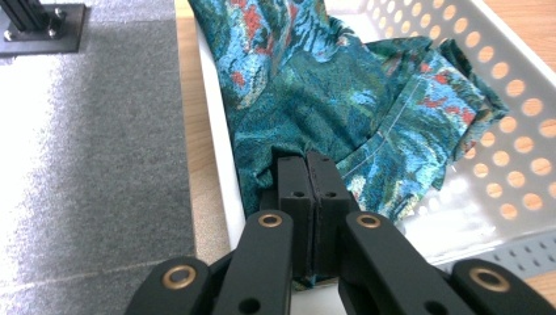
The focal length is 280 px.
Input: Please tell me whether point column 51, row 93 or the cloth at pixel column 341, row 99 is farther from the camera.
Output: point column 51, row 93
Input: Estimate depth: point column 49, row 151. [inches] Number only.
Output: 34.5
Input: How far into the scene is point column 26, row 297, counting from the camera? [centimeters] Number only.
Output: 68.4
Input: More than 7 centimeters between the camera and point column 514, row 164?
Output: Yes
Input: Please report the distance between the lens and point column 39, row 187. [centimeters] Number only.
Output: 81.7
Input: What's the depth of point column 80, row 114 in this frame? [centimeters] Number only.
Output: 95.4
